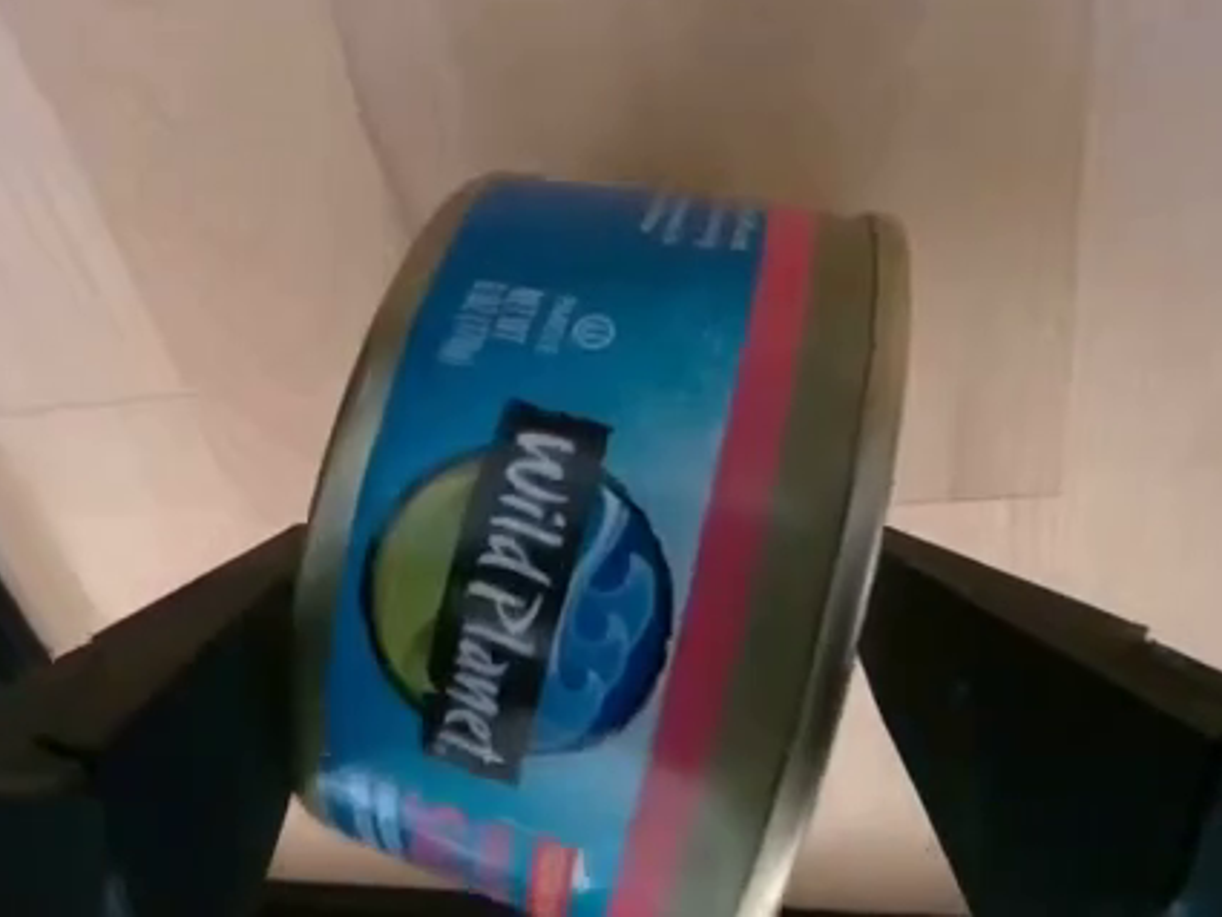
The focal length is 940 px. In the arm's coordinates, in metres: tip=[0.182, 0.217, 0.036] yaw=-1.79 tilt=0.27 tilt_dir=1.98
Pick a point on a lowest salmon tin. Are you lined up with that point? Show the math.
Lowest salmon tin: at (608, 484)
Going straight down, the gripper lands at: (608, 572)
Error right in the picture ≈ 0.002 m
Error up in the picture ≈ 0.028 m
Picture right, in the arm's axes = (cos(yaw), sin(yaw)) = (cos(-1.79), sin(-1.79)) = (-0.217, -0.976)
Picture up, in the arm's axes = (-sin(yaw), cos(yaw)) = (0.976, -0.217)
Move = error right * picture right + error up * picture up = 0.002 * (-0.217, -0.976) + 0.028 * (0.976, -0.217) = (0.027, -0.008) m
Goal = tip + move = (0.182, 0.217) + (0.027, -0.008) = (0.209, 0.209) m
Length of the move = sqrt(0.027^2 + (-0.008)^2) = 0.028 m
Lined up (within 0.02 m)? 0.028 >= 0.02, so no
